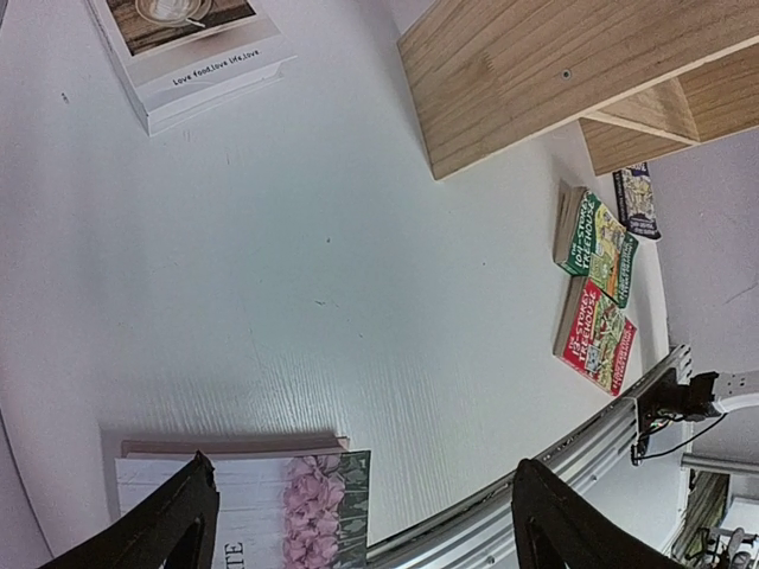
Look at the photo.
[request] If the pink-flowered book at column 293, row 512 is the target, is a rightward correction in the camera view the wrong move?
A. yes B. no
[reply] A
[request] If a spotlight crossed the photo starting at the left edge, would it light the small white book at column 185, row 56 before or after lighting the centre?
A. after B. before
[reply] B
